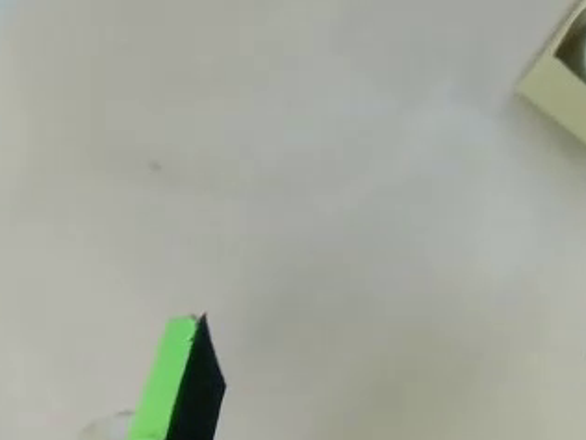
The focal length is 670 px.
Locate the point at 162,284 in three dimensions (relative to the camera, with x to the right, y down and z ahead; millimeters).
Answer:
(-88, 44, 444)

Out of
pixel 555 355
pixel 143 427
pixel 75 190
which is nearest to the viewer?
pixel 143 427

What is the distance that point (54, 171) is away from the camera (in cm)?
45.5

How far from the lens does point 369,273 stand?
0.43 meters

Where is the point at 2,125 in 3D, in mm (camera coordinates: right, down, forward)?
(-215, -65, 461)

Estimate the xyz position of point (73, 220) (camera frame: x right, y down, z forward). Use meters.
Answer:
(-0.153, 0.002, 0.453)

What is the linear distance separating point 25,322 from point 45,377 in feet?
0.14

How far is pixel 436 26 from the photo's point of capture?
0.42 m

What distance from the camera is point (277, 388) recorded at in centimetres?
43.3

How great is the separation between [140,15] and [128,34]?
1.5 cm

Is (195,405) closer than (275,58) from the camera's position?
Yes

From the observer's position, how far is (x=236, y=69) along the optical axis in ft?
1.45

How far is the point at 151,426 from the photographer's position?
0.369ft

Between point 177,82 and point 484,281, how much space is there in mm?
242

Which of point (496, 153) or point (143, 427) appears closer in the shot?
point (143, 427)

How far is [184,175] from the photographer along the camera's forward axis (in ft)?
1.45

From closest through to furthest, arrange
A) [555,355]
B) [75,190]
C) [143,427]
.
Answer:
[143,427]
[555,355]
[75,190]

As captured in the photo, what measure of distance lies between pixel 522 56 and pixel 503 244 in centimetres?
12.5

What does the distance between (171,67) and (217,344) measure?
18.7cm

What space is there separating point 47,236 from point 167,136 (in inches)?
4.44

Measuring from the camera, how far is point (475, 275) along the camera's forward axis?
418 mm

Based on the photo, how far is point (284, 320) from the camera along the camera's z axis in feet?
1.42

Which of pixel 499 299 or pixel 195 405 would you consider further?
pixel 499 299
